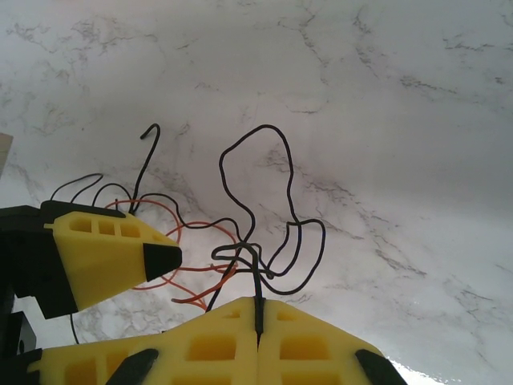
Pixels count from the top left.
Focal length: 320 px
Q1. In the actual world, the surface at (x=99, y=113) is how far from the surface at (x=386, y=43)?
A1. 10.5in

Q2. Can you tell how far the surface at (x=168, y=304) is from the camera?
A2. 10.4in

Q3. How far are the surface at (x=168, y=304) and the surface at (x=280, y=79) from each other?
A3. 7.9in

